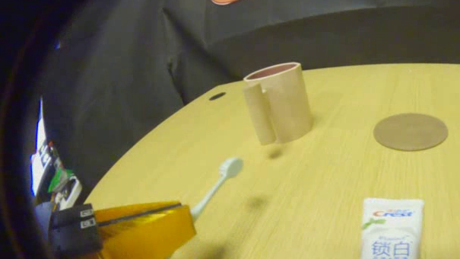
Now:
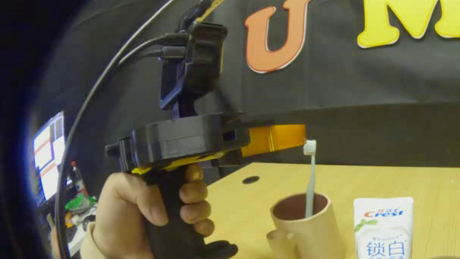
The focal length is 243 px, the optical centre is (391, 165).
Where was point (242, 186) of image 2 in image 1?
[209, 102]
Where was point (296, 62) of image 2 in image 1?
out of view
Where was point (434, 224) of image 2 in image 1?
[393, 98]
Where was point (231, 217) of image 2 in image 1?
[204, 123]
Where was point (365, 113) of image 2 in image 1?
[326, 22]
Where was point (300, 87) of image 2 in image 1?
[264, 9]
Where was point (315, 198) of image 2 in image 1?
[287, 67]
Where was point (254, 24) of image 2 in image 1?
out of view
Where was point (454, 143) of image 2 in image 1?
[409, 44]
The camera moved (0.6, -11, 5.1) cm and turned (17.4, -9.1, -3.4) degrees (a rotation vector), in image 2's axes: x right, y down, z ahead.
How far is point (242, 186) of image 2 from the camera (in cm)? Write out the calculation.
Same point in image 1: (209, 102)
Lens distortion: too large to triangulate
Depth by eye ≈ 55.5 cm
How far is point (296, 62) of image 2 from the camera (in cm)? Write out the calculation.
Same point in image 1: out of view, so can't triangulate
Depth by eye ≈ 61.3 cm
